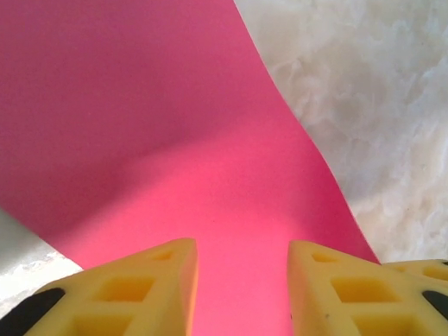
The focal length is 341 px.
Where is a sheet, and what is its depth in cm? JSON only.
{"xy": [142, 94], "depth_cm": 10.8}
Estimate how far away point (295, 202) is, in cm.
16.6
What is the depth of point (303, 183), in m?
0.166
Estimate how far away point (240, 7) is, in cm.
12.5
